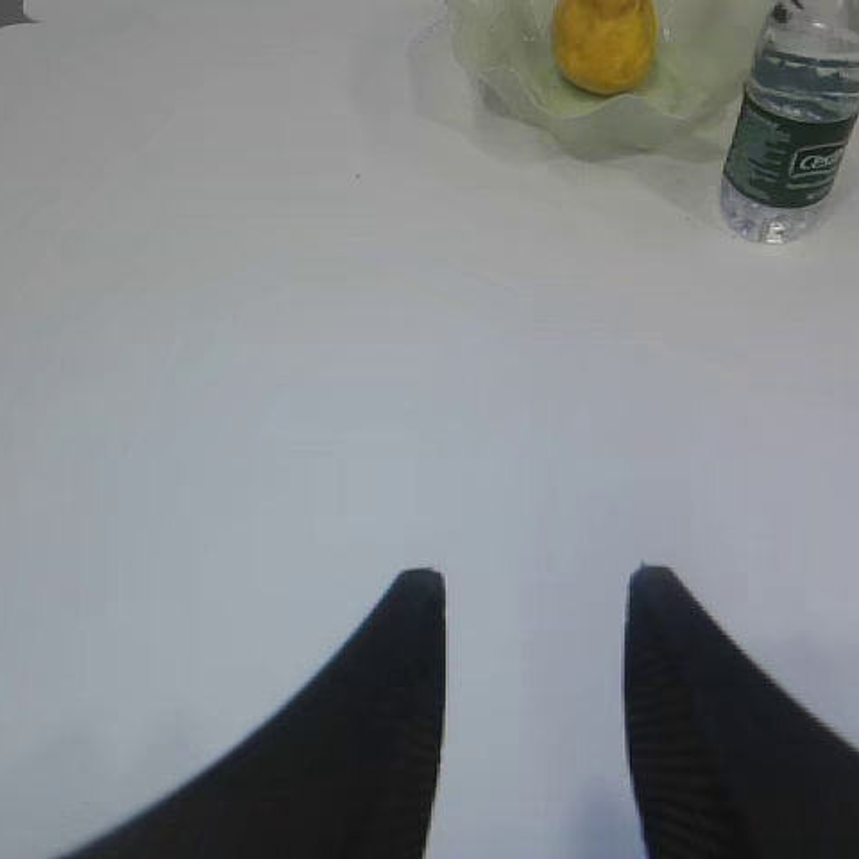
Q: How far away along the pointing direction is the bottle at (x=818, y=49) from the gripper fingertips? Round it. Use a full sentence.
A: Measured along the approach axis, the fingertips are short of the bottle at (x=818, y=49) by 14 in.
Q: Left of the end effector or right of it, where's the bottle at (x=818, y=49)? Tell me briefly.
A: The bottle at (x=818, y=49) is positioned to the gripper's right.
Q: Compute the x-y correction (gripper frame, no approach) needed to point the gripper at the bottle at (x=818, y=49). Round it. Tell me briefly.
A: Go 5 in right and 3 in up.
